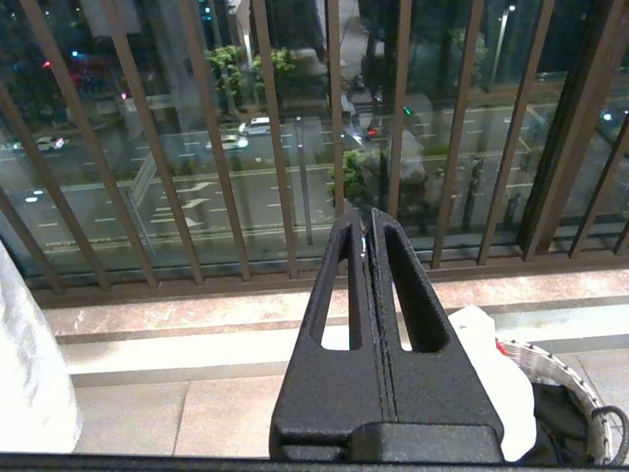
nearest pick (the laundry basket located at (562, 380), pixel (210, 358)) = The laundry basket located at (562, 380)
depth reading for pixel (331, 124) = 93.3 centimeters
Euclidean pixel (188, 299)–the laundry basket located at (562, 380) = 93.2 centimeters
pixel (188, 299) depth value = 119.9 centimeters
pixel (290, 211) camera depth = 107.7 centimeters
